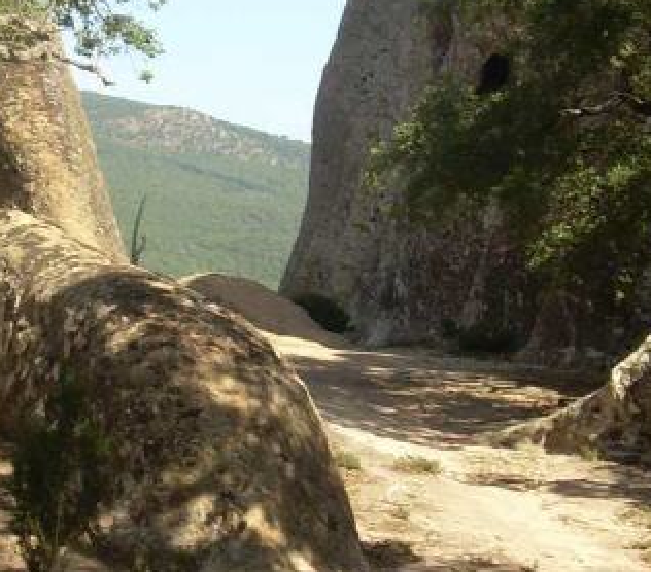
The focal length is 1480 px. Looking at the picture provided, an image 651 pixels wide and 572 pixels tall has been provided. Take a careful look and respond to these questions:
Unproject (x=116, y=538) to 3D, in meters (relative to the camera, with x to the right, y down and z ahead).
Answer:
(-0.89, 1.07, 6.32)

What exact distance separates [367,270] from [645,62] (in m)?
21.0

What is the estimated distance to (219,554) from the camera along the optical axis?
20.7 feet

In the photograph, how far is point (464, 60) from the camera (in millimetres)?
31931

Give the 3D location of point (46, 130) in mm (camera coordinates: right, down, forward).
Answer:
(-3778, -2102, 19853)

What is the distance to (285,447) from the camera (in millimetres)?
6875

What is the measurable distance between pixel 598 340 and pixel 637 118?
580cm

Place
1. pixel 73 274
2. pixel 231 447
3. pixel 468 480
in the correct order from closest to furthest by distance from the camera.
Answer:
1. pixel 231 447
2. pixel 73 274
3. pixel 468 480

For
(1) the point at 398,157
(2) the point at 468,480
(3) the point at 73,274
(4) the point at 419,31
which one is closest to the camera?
(3) the point at 73,274

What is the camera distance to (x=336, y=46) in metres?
40.7

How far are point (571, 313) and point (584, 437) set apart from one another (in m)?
10.8

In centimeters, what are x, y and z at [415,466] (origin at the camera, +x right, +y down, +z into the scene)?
(63, 127, 1054)

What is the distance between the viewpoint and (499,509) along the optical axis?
9.55 meters

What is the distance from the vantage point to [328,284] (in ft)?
126

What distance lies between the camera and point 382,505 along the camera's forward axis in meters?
8.98

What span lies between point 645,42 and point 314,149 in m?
24.6

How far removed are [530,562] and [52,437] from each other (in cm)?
412

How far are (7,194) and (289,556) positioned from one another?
543 inches

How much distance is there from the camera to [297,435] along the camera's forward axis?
23.0 ft

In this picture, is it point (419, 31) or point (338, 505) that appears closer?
point (338, 505)

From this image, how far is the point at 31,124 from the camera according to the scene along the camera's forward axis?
19.7 m

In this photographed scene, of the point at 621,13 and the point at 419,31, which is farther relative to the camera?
the point at 419,31
